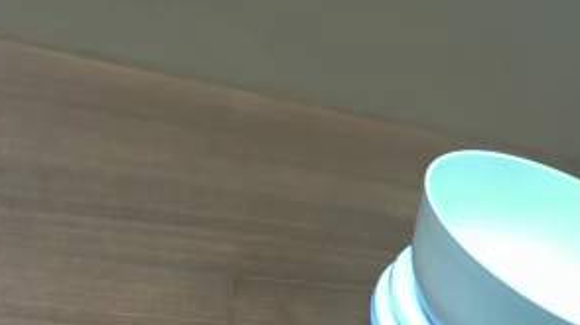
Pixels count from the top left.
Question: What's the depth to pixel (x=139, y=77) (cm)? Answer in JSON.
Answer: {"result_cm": 58.5}

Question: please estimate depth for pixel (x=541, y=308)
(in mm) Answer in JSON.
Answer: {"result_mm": 261}

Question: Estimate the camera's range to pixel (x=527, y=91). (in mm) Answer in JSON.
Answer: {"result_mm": 666}

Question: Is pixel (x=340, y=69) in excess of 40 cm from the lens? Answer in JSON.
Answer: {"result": true}

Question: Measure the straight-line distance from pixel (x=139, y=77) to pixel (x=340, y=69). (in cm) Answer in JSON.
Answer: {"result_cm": 19.1}

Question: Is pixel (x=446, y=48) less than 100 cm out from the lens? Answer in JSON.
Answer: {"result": true}

